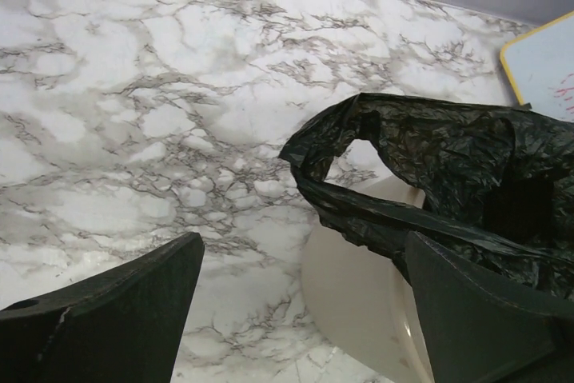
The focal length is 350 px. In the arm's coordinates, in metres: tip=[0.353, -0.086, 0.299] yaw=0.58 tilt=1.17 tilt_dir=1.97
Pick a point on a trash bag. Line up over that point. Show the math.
Trash bag: at (539, 185)
Where the gripper would land: (213, 269)
Gap right in the image: about 0.214 m
Gap up in the image: about 0.058 m
Image right, in the arm's axes = (cos(yaw), sin(yaw)) = (cos(0.58), sin(0.58)) = (0.836, 0.548)
Image up, in the arm's axes = (-sin(yaw), cos(yaw)) = (-0.548, 0.836)
Move = gap right * image right + gap up * image up = 0.214 * (0.836, 0.548) + 0.058 * (-0.548, 0.836) = (0.147, 0.166) m
New position = tip + move = (0.353, -0.086) + (0.147, 0.166) = (0.500, 0.080) m
Distance to move = sqrt(0.147^2 + 0.166^2) = 0.222 m
Lined up already (within 0.02 m)? 0.222 >= 0.02, so no
